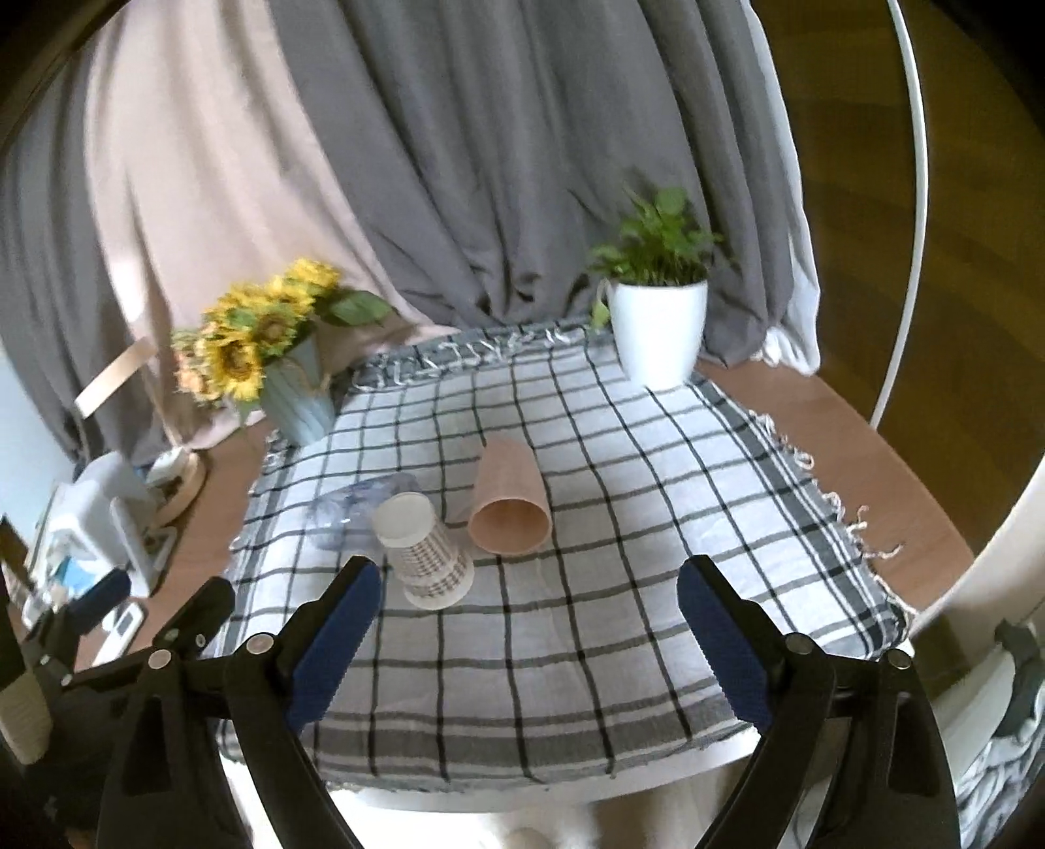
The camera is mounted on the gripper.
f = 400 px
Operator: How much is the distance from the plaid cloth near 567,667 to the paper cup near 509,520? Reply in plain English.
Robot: About 0.160 m.
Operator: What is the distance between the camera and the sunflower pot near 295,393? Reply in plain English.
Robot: It's 0.519 m away.
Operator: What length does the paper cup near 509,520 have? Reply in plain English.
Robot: Estimated 0.116 m.
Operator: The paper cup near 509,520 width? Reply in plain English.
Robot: About 0.067 m across.
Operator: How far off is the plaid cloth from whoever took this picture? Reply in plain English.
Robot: 0.282 m, roughly.
